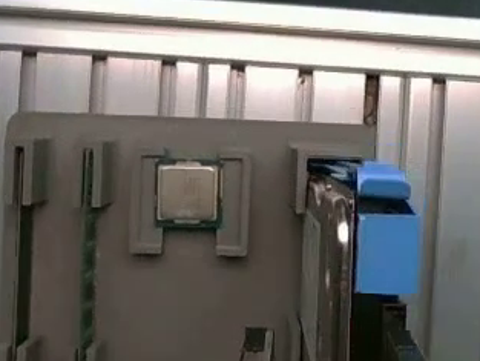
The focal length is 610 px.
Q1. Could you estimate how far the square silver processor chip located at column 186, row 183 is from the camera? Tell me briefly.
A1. About 33 cm.

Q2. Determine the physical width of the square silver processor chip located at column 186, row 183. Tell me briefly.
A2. Looks like 3 cm.

